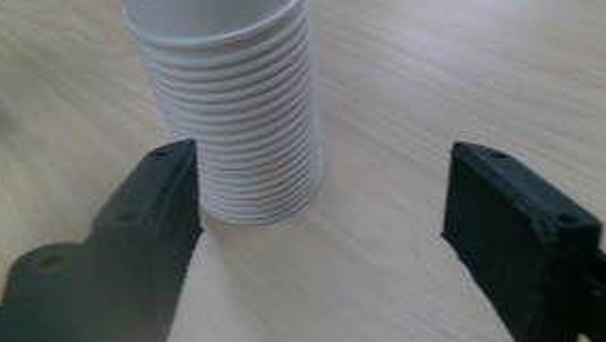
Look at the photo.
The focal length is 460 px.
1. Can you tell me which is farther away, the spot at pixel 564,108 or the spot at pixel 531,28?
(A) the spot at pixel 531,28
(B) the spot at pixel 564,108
A
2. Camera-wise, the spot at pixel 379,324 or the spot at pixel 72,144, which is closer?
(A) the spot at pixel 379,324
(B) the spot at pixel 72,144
A
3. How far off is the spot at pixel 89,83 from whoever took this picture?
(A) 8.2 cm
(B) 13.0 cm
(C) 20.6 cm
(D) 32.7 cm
D
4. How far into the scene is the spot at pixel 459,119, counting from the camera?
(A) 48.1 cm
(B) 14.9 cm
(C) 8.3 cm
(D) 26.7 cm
D
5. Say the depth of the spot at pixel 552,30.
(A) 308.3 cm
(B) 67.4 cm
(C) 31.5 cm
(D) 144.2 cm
C
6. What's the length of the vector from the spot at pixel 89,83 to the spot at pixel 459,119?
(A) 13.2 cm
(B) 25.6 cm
B
